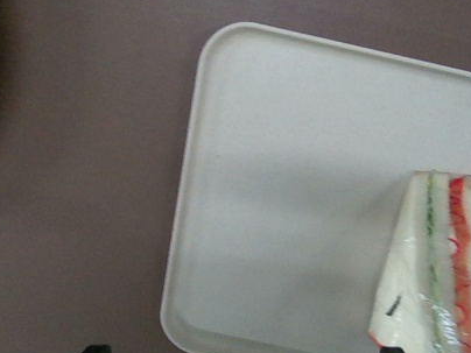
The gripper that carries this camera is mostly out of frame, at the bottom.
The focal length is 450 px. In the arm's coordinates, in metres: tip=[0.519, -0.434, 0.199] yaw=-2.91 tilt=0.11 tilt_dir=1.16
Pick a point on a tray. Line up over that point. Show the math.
Tray: pixel (311, 128)
Where the gripper would land: (282, 211)
Gap right in the image: about 0.022 m
Gap up in the image: about 0.064 m
Image right, in the arm's axes = (cos(yaw), sin(yaw)) = (cos(-2.91), sin(-2.91)) = (-0.973, -0.230)
Image up, in the arm's axes = (-sin(yaw), cos(yaw)) = (0.230, -0.973)
Move = gap right * image right + gap up * image up = 0.022 * (-0.973, -0.230) + 0.064 * (0.230, -0.973) = (-0.007, -0.067) m
New position = tip + move = (0.519, -0.434) + (-0.007, -0.067) = (0.512, -0.501) m
Distance to move = sqrt((-0.007)^2 + (-0.067)^2) = 0.067 m
Lined up before moving (within 0.02 m)? 0.067 >= 0.02, so no
